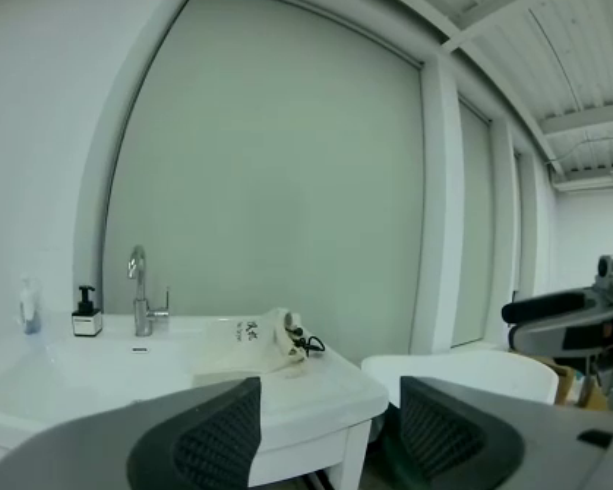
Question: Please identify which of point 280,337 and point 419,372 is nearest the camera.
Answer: Point 280,337

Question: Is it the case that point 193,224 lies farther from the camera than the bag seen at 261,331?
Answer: Yes

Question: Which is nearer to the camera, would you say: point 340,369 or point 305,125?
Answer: Point 340,369

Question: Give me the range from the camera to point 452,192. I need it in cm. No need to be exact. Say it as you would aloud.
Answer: One hundred sixteen centimetres

